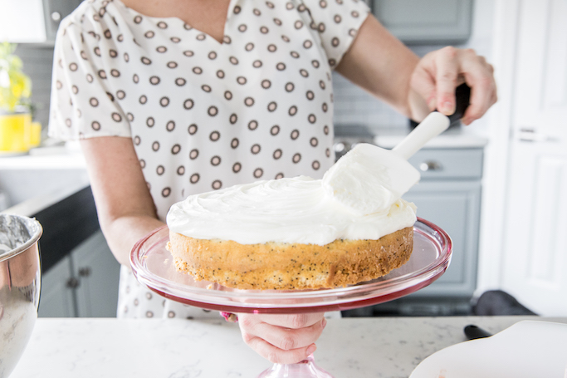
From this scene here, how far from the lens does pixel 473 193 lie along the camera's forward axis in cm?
233

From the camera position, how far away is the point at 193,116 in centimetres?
88

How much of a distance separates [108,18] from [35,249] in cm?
57

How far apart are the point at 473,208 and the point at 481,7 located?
3.55ft

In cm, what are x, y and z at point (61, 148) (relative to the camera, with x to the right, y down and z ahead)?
(-104, -19, 207)

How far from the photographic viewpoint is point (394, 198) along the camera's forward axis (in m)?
0.46

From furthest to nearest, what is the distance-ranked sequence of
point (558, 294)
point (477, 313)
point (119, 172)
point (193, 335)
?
point (558, 294), point (477, 313), point (119, 172), point (193, 335)

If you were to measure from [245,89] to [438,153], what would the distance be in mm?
1587

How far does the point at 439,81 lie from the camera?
68 centimetres

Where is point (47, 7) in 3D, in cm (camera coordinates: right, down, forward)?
(-116, -89, 217)

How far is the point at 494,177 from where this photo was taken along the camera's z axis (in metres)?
2.29

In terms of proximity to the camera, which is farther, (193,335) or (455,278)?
(455,278)

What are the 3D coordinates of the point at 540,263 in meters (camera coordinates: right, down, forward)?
(1.26, 0.37, 2.18)

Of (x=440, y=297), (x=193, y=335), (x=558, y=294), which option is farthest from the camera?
(x=440, y=297)

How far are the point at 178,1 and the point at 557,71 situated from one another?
1.84 meters

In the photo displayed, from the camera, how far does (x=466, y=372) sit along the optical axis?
0.46 meters

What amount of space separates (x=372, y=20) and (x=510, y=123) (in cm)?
151

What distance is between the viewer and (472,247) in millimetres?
2408

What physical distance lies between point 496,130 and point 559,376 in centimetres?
202

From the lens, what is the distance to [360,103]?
9.55 ft

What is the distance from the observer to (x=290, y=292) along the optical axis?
398 millimetres

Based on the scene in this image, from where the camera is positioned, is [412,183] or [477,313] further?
[477,313]

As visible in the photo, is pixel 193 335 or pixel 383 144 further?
pixel 383 144
